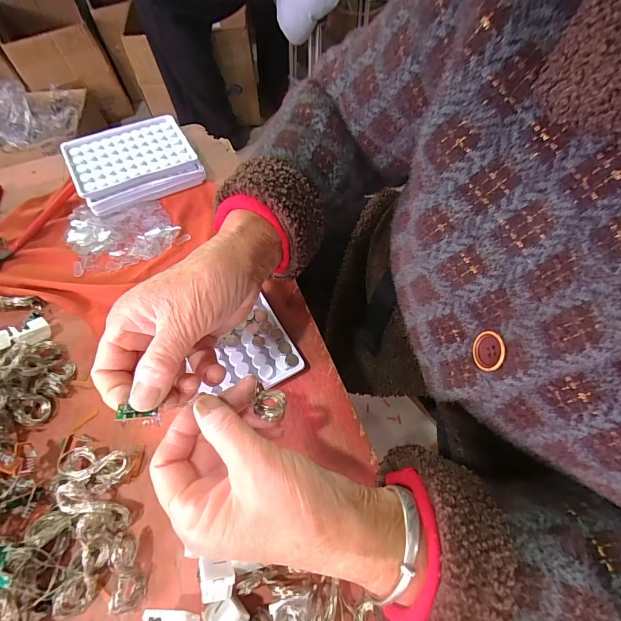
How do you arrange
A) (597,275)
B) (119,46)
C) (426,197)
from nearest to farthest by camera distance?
1. (597,275)
2. (426,197)
3. (119,46)

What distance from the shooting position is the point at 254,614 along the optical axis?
0.695ft

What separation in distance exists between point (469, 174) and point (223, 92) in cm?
124.5

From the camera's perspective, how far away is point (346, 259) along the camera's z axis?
17.43 inches

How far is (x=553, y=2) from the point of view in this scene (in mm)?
143

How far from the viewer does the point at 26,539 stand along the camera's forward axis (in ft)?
0.732

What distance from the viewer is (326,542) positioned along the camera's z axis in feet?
0.532

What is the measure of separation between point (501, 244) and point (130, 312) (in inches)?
8.64

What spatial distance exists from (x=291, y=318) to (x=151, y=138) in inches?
11.42

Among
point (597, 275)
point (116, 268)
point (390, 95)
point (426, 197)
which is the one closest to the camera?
point (597, 275)

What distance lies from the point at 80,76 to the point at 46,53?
0.349 ft

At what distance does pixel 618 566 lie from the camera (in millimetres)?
194

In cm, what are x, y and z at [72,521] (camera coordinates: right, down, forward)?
(-16.2, 14.4, 23.7)

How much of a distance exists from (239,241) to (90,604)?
0.250 m

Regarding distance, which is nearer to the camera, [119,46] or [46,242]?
[46,242]

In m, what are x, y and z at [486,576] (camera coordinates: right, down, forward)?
(0.085, 0.129, 0.169)

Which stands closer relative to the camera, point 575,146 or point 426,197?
point 575,146

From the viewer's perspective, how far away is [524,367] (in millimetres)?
185

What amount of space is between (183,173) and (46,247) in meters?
0.165

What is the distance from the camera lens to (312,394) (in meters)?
0.289

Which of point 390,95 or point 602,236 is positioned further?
point 390,95

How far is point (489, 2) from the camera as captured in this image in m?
0.147

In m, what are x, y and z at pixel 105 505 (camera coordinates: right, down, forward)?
(-0.137, 0.130, 0.233)
